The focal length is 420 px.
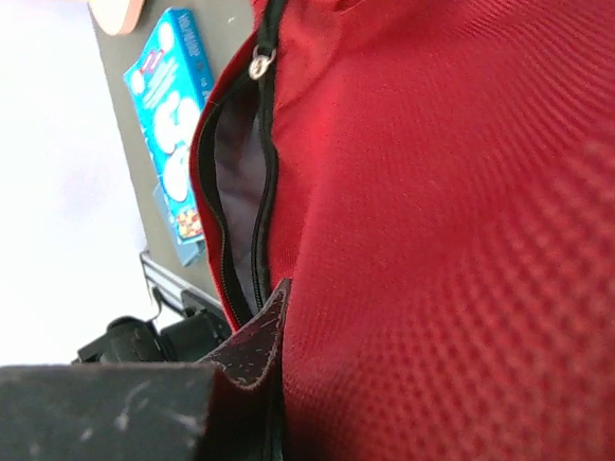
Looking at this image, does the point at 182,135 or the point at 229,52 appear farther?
the point at 182,135

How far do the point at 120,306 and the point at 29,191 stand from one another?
0.801 feet

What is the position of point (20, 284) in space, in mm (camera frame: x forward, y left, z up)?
(651, 449, -85)

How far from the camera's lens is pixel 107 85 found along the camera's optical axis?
2.225 ft

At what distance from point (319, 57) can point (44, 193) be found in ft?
2.019

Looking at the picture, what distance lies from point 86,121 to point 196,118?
39.9 cm

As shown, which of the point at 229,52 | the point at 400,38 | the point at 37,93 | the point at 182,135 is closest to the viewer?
the point at 400,38

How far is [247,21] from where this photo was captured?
30.8 cm

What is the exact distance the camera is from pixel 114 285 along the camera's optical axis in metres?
0.738

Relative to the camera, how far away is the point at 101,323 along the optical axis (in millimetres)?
733

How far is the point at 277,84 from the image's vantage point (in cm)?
22.3

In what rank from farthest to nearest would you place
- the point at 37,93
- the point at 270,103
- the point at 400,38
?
the point at 37,93 > the point at 270,103 > the point at 400,38

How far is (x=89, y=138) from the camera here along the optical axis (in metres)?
0.675

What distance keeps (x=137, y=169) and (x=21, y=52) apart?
0.229 meters

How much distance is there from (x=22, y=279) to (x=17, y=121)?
0.241 m

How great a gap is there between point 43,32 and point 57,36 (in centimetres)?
1.8

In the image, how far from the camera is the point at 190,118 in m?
0.381

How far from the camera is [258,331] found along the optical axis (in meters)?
0.101

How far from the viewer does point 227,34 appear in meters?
0.334

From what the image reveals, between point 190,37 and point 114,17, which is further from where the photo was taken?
point 114,17

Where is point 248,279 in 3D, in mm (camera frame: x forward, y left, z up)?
(233, 33, -27)

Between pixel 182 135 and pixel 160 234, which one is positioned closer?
pixel 182 135

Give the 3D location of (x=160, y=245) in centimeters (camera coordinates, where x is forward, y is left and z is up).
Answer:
(65.3, 23.0, -2.3)
